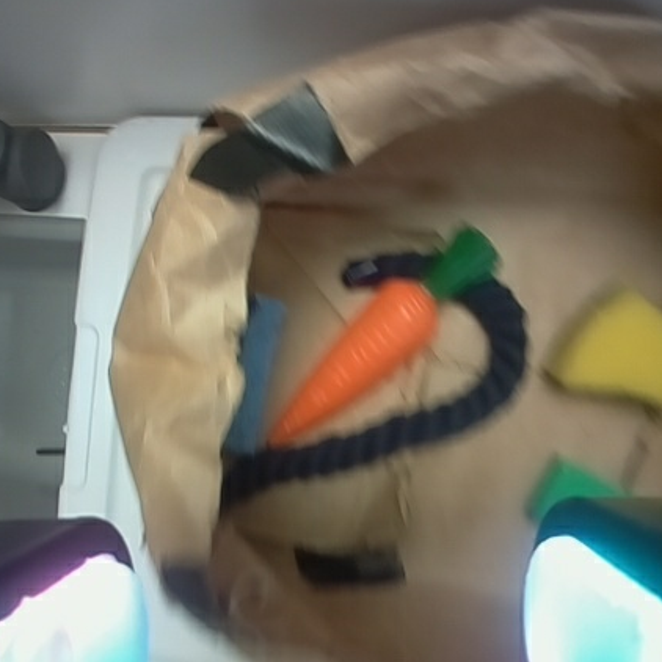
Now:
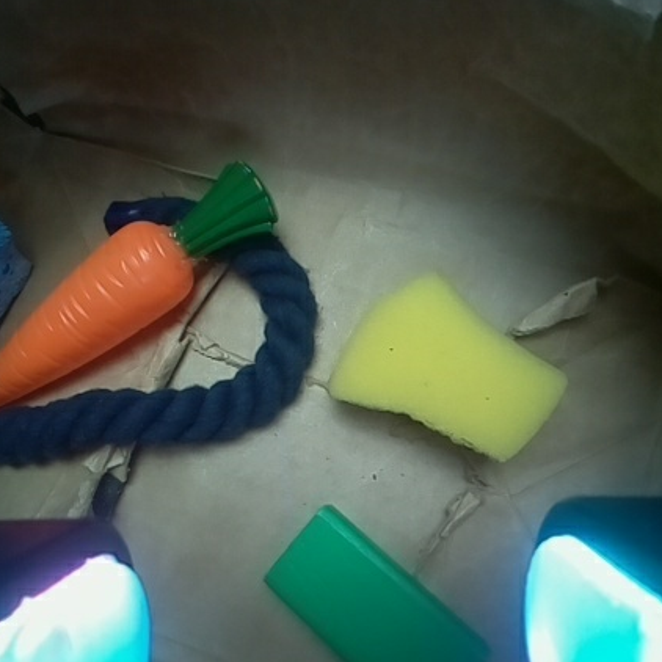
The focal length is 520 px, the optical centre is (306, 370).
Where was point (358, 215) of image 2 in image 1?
[539, 236]
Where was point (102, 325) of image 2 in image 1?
[381, 365]
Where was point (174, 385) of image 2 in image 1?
[426, 392]
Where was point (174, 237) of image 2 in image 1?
[425, 288]
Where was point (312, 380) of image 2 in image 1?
[528, 369]
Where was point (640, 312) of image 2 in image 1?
out of view
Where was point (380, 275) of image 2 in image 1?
[565, 281]
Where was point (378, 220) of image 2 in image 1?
[556, 238]
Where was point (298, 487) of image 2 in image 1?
[532, 446]
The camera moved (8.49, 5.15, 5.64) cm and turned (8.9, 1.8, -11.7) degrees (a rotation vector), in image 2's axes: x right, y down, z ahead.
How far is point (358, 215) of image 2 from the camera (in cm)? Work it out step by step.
In image 1: (539, 236)
Lens distortion: small
With the camera's turn undone = (539, 236) rotated by (-8.9, -1.8, 11.7) degrees = (529, 366)
Disparity in x = 529 - 358 = 171 px
Pixels from centre = 529 - 306 = 223 px
Depth = (focal length * move right - pixels from centre * move ahead) / disparity = (520 * 8.49 - 223 * 5.64) / 171 = (4414.8 - 1257.72) / 171 = 3157.08 / 171 = 18.5 cm
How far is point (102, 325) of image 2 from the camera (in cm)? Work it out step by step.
In image 1: (381, 365)
Lens distortion: small
With the camera's turn undone = (381, 365) rotated by (-8.9, -1.8, 11.7) degrees = (356, 459)
Disparity in x = 356 - 102 = 254 px
Pixels from centre = 356 - 306 = 50 px
Depth = (focal length * move right - pixels from centre * move ahead) / disparity = (520 * 8.49 - 50 * 5.64) / 254 = (4414.8 - 282) / 254 = 4132.8 / 254 = 16.3 cm
